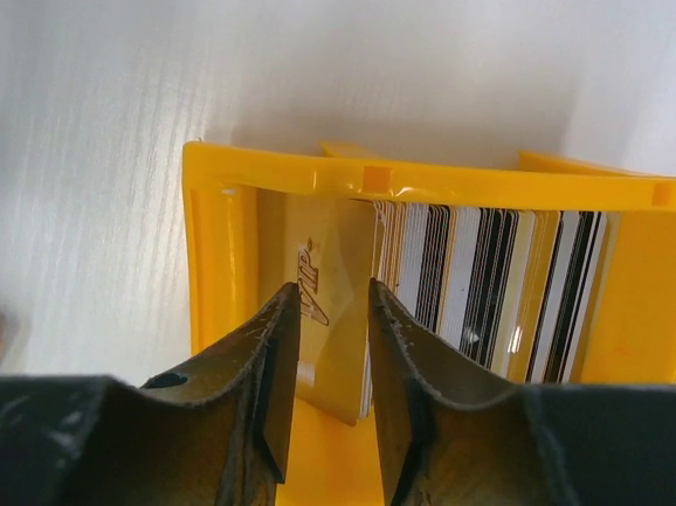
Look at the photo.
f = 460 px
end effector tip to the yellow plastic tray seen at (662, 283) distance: 12 cm
